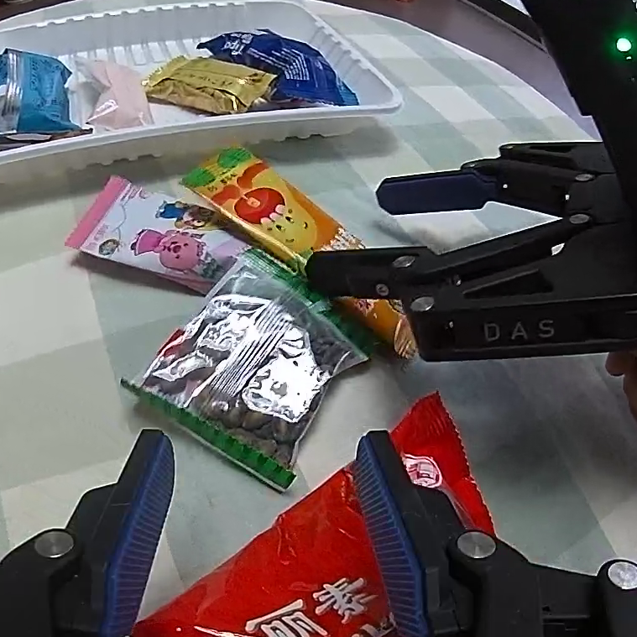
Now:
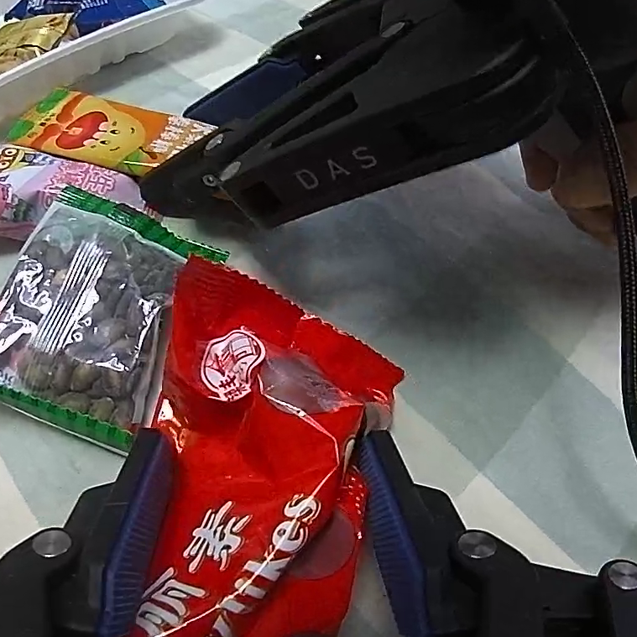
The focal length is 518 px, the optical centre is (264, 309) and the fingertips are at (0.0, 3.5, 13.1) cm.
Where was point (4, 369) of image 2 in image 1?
[178, 394]
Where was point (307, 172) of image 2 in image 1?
[495, 326]
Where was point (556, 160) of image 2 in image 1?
out of view
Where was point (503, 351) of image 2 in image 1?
[553, 501]
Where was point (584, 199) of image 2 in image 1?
out of view
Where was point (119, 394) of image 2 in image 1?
[283, 440]
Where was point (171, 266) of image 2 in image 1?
[340, 345]
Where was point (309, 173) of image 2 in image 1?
[496, 327]
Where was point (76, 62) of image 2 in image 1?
[269, 129]
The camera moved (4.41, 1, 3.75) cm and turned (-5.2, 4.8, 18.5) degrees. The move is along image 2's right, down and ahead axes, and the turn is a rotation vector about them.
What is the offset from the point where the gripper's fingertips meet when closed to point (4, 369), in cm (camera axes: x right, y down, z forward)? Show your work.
Same point in image 1: (178, 394)
Lens distortion: too large to triangulate
Depth by eye: about 15.1 cm
Right of the camera: about -8.4 cm
Down from the camera: about 1.9 cm
Offset = (right, down, depth) - fingertips = (-8.4, 1.9, 15.1) - (0.0, 3.5, 13.1) = (-8.4, -1.6, 2.0) cm
Would closing now pinch that exact spot? no
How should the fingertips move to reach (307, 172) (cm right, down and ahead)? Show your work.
Same point in image 1: (495, 326)
Lens distortion: too large to triangulate
Depth by eye: about 11.8 cm
Right of the camera = (x - centre x) * depth / focal length = (307 - 264) * 11.8 / 518 = 1.0 cm
Down from the camera = (y - centre y) * depth / focal length = (172 - 309) * 11.8 / 518 = -3.1 cm
Offset = (right, down, depth) - fingertips = (1.0, -3.1, 11.8) - (0.0, 3.5, 13.1) = (1.0, -6.6, -1.3) cm
Would closing now pinch that exact spot? no
